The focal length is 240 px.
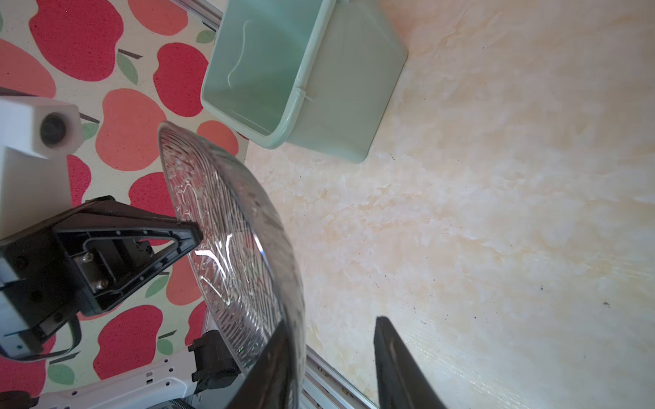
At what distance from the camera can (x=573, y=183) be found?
0.243m

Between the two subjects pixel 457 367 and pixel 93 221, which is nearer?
pixel 93 221

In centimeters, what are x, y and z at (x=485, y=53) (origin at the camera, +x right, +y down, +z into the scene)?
(21.3, -19.1, 31.2)

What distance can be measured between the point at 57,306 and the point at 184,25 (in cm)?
74.5

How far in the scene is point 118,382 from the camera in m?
0.399

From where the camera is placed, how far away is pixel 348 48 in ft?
0.984

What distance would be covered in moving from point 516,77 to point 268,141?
1.030 ft

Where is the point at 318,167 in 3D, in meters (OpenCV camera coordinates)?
(-0.017, -0.076, 0.513)

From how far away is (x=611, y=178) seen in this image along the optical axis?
225 mm

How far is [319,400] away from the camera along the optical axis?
17.32 inches

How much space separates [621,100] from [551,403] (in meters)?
0.285

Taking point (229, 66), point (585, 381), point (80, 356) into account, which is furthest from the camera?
point (80, 356)

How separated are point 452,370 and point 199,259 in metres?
0.312

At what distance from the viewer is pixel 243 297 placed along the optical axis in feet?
0.572

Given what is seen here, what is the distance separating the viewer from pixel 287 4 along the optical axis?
0.457 meters

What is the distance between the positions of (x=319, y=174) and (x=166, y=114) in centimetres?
47.0

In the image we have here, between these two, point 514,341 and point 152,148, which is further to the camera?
point 152,148

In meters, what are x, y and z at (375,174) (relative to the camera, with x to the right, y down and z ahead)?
(0.083, -0.050, 0.412)

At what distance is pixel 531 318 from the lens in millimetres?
256

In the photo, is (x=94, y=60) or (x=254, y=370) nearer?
(x=254, y=370)

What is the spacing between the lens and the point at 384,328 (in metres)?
0.087

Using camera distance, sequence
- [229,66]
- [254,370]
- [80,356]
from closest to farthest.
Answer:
[254,370] → [229,66] → [80,356]
